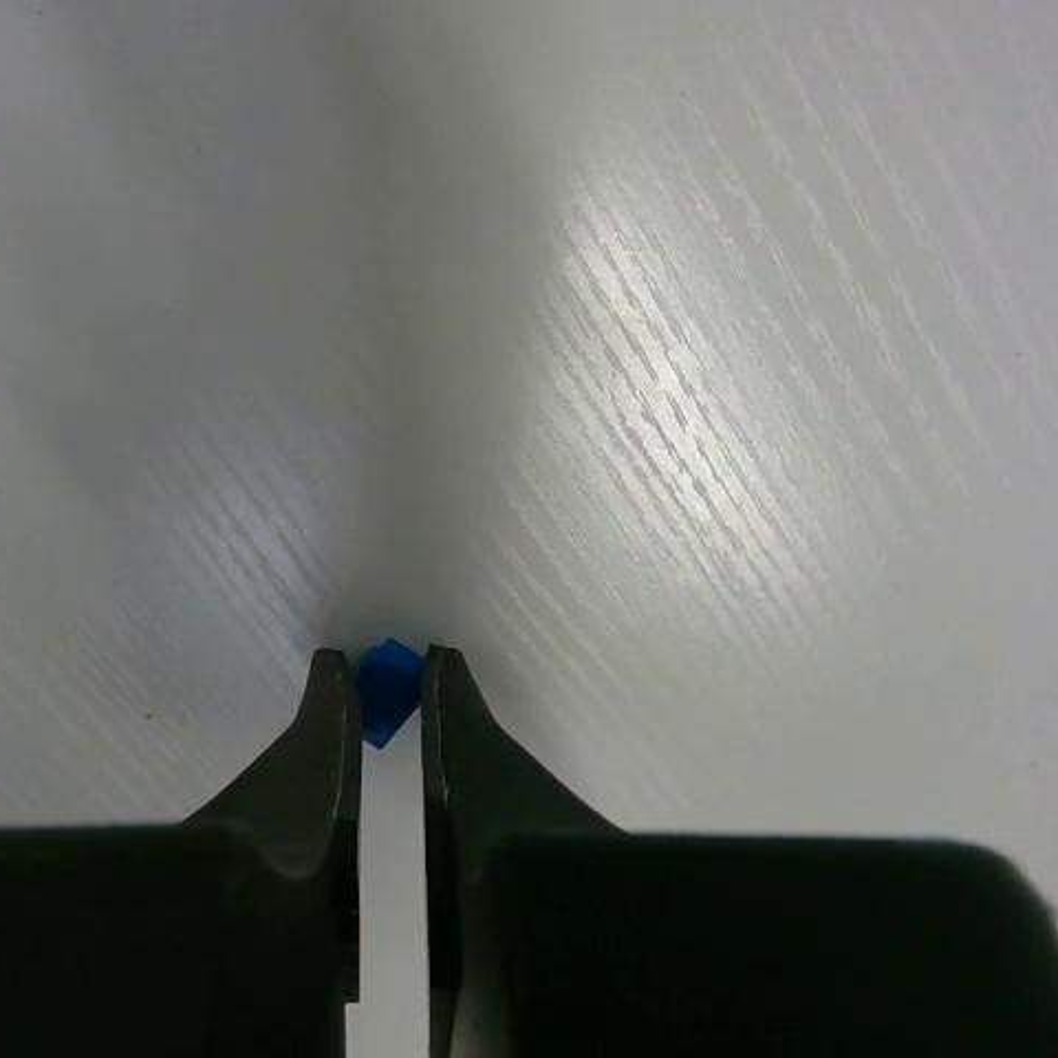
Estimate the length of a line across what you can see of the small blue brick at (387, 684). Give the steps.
Real size ~ 1.9 cm
Opposite edges: (377, 748), (395, 639)
Size in the image = sqrt((395 - 377)**2 + (748 - 639)**2) = 110 px
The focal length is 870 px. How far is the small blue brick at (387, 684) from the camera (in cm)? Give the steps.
Depth = focal length * real size / size in the image = 870 * 1.9 / 110 = 15.0 cm
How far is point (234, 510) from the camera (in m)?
0.14
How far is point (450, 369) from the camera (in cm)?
12.8
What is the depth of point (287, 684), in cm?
15.0
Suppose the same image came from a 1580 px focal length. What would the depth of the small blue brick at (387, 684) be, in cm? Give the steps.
Depth = focal length * real size / size in the image = 1580 * 1.9 / 110 = 27.3 cm
